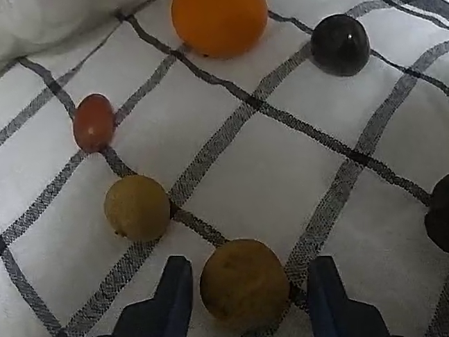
Up or down in the image: which way must the brownish-yellow fruit seen at (244, 283) move to reach the red tomato seen at (93, 121)? up
Does the smaller yellow fruit seen at (137, 206) measure more than 0.05 metres in width? Reply YES or NO. NO
Would carrying the red tomato seen at (93, 121) to the brownish-yellow fruit seen at (244, 283) move it farther from the camera or closer to the camera? closer
Relative to where the red tomato seen at (93, 121) is in the frame, is the smaller yellow fruit seen at (137, 206) up or down? down
Does the smaller yellow fruit seen at (137, 206) have to shift right or left so it's in the horizontal middle of the photo? right
Without touching the camera, which way should the red tomato seen at (93, 121) be moved sideways so that it's centred horizontally in the frame? right
Answer right or left: where is the red tomato seen at (93, 121) relative to the brownish-yellow fruit seen at (244, 283) in the photo? left
